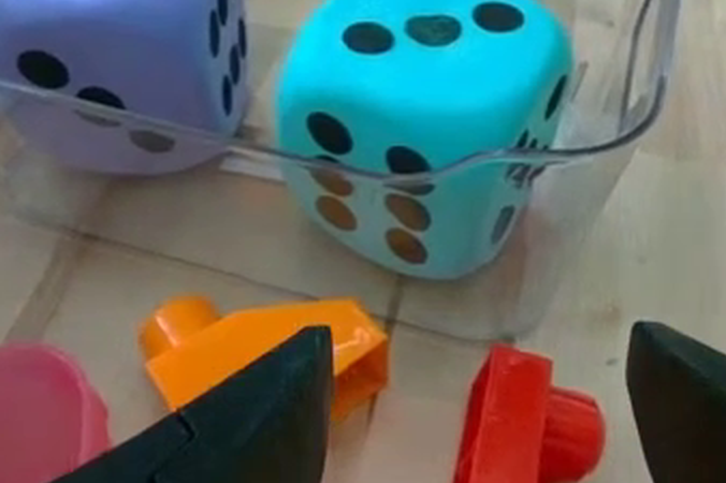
**Question:** After a horizontal mirror of the image, is the teal die seen at 424,82 found to the right or left of the purple die seen at 108,1?
**Answer:** left

**Question:** Would cropping away the left half of this picture keep the purple die seen at 108,1 in view?
**Answer:** no

